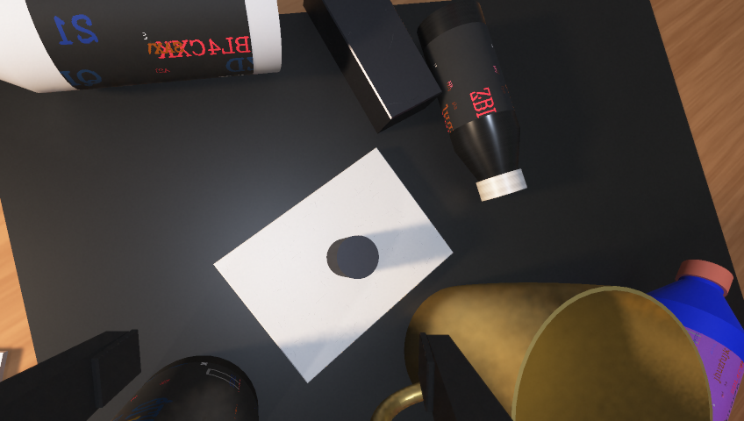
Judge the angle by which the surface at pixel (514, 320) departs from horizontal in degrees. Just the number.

89

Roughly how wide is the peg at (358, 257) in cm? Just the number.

2

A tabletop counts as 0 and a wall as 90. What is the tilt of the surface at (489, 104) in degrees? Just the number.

16

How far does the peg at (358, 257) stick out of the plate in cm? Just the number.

3

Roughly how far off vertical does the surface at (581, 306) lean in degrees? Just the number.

3

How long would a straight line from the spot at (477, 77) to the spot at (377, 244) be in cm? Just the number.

12

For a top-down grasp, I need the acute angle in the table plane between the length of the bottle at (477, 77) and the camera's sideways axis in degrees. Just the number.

72

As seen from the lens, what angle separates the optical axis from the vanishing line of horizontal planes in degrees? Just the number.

72

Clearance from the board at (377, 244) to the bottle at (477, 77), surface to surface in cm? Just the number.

4

